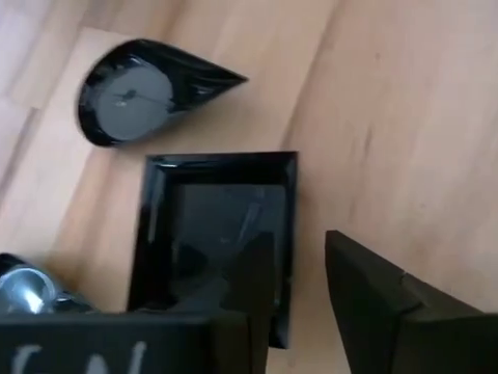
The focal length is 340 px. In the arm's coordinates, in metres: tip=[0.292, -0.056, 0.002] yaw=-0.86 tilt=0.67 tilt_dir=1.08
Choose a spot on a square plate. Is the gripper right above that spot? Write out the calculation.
Square plate: pixel (209, 224)
Going straight down, the gripper lands at: (309, 252)
Gap right in the image ≈ -0.039 m
Gap up in the image ≈ 0.011 m
Image right, in the arm's axes = (cos(yaw), sin(yaw)) = (cos(-0.86), sin(-0.86)) = (0.652, -0.758)
Image up, in the arm's axes = (-sin(yaw), cos(yaw)) = (0.758, 0.652)
Move = gap right × image right + gap up × image up = -0.039 × (0.652, -0.758) + 0.011 × (0.758, 0.652) = (-0.017, 0.037) m
New position = tip + move = (0.292, -0.056) + (-0.017, 0.037) = (0.275, -0.019) m
Distance to move = √((-0.017)² + 0.037²) = 0.041 m
Lined up (within 0.02 m)? 0.041 ≥ 0.02, so no
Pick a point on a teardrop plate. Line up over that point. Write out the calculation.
Teardrop plate: pixel (139, 88)
Going straight down, the gripper lands at: (309, 252)
Gap right in the image ≈ -0.071 m
Gap up in the image ≈ 0.071 m
Image right, in the arm's axes = (cos(yaw), sin(yaw)) = (cos(-0.86), sin(-0.86)) = (0.652, -0.758)
Image up, in the arm's axes = (-sin(yaw), cos(yaw)) = (0.758, 0.652)
Move = gap right × image right + gap up × image up = -0.071 × (0.652, -0.758) + 0.071 × (0.758, 0.652) = (0.008, 0.100) m
New position = tip + move = (0.292, -0.056) + (0.008, 0.100) = (0.300, 0.044) m
Distance to move = √(0.008² + 0.100²) = 0.100 m
Lined up to begin with (within 0.02 m)? 0.100 ≥ 0.02, so no
